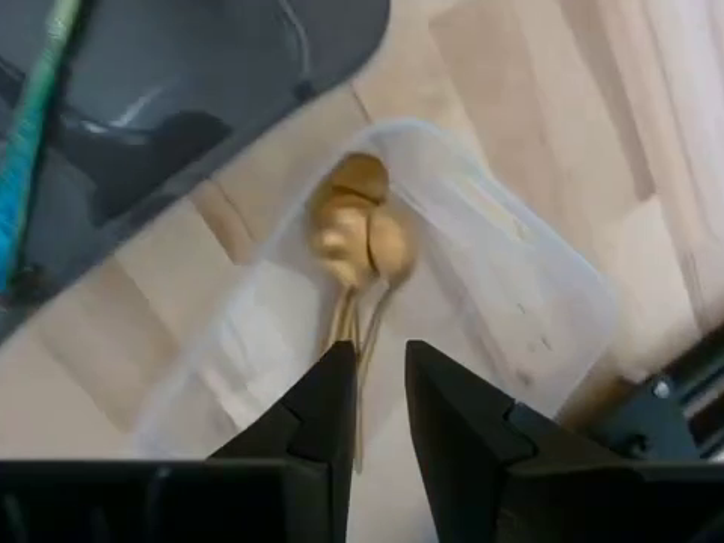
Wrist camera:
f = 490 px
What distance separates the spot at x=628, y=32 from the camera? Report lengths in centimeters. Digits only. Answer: 27.2
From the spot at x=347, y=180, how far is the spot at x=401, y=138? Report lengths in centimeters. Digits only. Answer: 4.1
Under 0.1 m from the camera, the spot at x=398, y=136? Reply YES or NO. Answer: NO
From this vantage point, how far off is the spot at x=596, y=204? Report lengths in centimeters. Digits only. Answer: 29.1
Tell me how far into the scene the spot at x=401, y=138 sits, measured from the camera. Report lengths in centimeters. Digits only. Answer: 24.4
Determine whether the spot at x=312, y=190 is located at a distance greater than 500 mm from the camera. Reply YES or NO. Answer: NO
